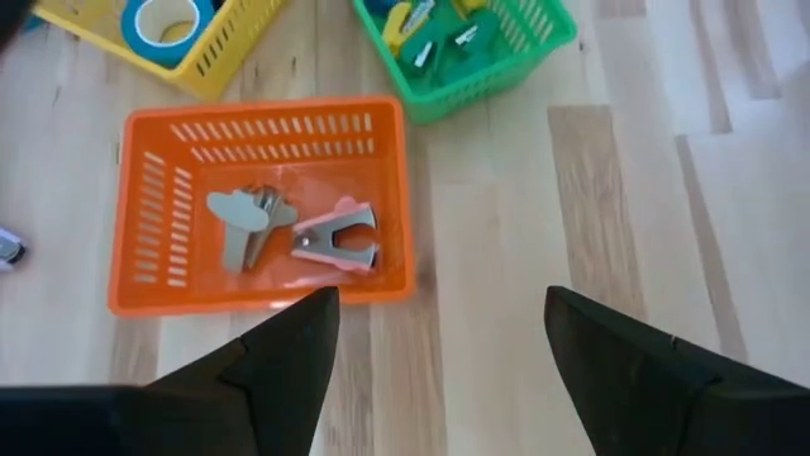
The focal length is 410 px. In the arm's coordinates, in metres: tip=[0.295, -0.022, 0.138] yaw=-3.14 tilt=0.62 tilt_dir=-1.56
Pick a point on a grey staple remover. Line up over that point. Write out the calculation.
Grey staple remover: at (241, 222)
Where the gripper would land: (426, 327)
Gap right in the image ≈ -0.105 m
Gap up in the image ≈ 0.054 m
Image right, in the arm's axes = (cos(yaw), sin(yaw)) = (cos(-3.14), sin(-3.14)) = (-1.000, -0.002)
Image up, in the arm's axes = (-sin(yaw), cos(yaw)) = (0.002, -1.000)
Move = gap right · image right + gap up · image up = -0.105 · (-1.000, -0.002) + 0.054 · (0.002, -1.000) = (0.105, -0.054) m
New position = tip + move = (0.295, -0.022) + (0.105, -0.054) = (0.400, -0.076) m
Distance to move = √(0.105² + (-0.054)²) = 0.118 m
Lined up before the move (within 0.02 m)? 0.118 ≥ 0.02, so no
